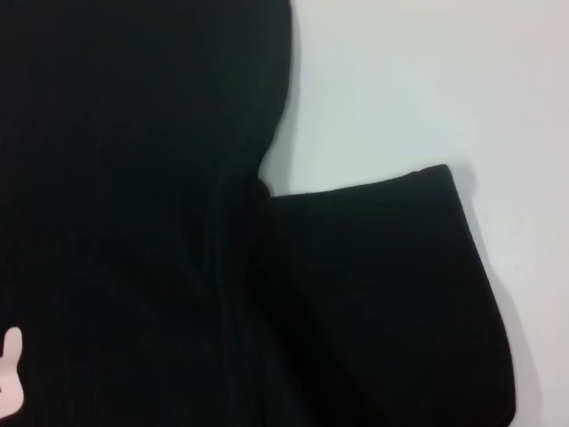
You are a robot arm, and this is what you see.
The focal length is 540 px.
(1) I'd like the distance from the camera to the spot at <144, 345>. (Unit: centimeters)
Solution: 26.0
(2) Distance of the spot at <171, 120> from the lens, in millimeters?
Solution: 309
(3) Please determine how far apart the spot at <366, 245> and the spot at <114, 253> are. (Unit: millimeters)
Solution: 137
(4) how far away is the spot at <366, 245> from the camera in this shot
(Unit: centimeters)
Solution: 23.8
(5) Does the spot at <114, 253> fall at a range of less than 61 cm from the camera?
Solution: yep
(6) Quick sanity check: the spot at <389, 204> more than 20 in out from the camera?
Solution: nope
